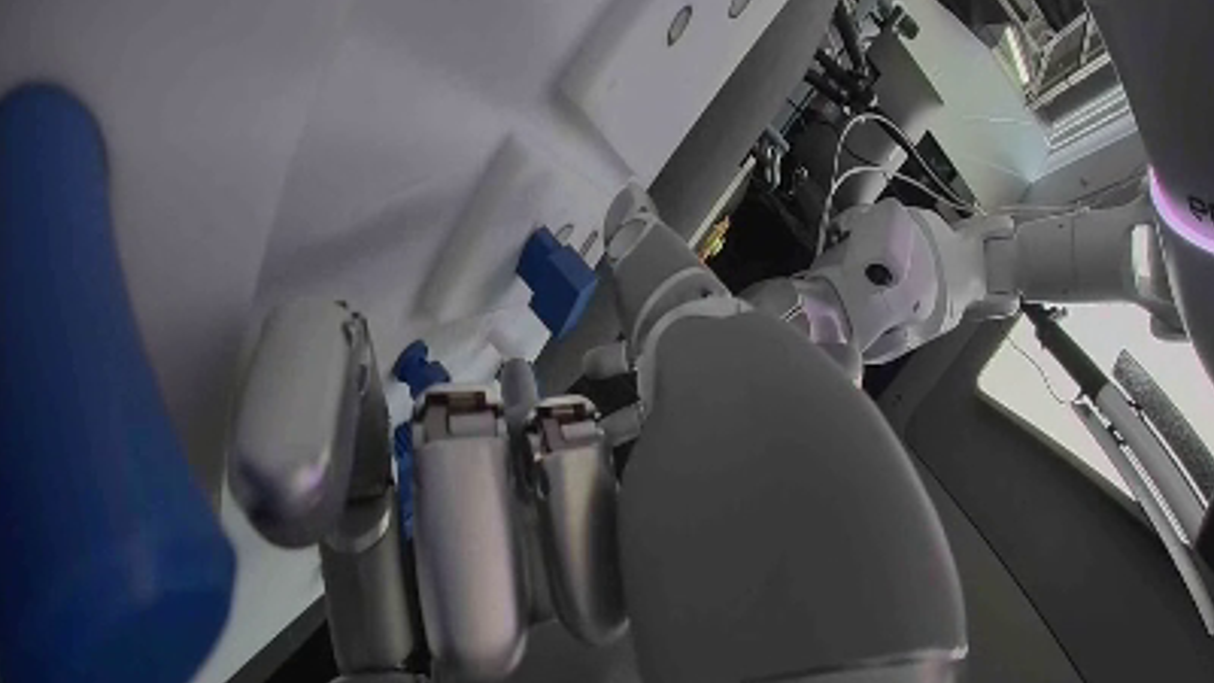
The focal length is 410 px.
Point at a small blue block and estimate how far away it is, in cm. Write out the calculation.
Pixel: (559, 283)
Edge pixels: (532, 300), (579, 253)
Span in the image = sqrt((579 - 532)^2 + (300 - 253)^2) = 66 px
True span ≈ 2.1 cm
Distance = focal length * true span / span in the image = 410 * 2.1 / 66 = 13.0 cm
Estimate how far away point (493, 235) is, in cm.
11.4
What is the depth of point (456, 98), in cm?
7.4
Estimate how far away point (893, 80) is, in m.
1.201
